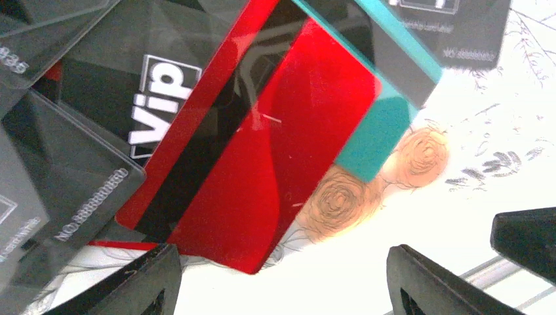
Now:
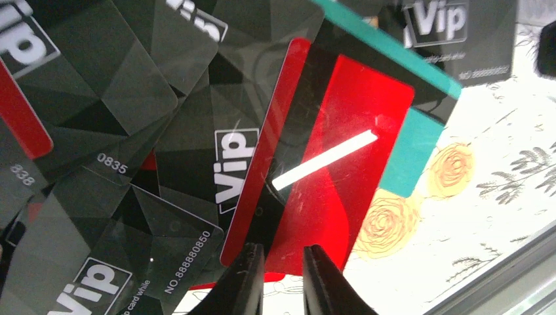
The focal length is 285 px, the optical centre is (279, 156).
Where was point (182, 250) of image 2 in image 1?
[87, 188]
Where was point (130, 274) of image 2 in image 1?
[13, 206]
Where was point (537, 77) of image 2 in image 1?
[523, 75]
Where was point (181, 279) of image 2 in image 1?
[81, 226]
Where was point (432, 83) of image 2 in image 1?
[411, 56]
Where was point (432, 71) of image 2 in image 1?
[412, 42]
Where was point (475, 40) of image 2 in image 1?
[466, 15]
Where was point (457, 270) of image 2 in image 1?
hidden
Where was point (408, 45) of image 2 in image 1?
[393, 2]
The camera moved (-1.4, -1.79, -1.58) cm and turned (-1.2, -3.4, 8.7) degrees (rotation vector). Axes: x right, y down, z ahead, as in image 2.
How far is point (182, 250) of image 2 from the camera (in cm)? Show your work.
Match in image 1: (87, 188)
Lens distortion: small
Corrected for the turn = (87, 188) rotated by (1.2, 3.4, -8.7) degrees = (117, 207)
Disparity in x = 117 - 182 = -65 px
Pixels from centre = 117 - 279 = -162 px
Depth = (focal length × move right - pixels from centre × move ahead) / disparity = (285 × (-1.4) - (-162) × (-1.58)) / (-65) = (-399 - 255.96) / (-65) = -654.96 / (-65) = 10.1 cm
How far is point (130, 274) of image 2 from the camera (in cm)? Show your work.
Match in image 1: (13, 206)
Lens distortion: small
Corrected for the turn = (13, 206) rotated by (1.2, 3.4, -8.7) degrees = (53, 234)
Disparity in x = 53 - 130 = -77 px
Pixels from centre = 53 - 279 = -226 px
Depth = (focal length × move right - pixels from centre × move ahead) / disparity = (285 × (-1.4) - (-226) × (-1.58)) / (-77) = (-399 - 357.08) / (-77) = -756.08 / (-77) = 9.8 cm
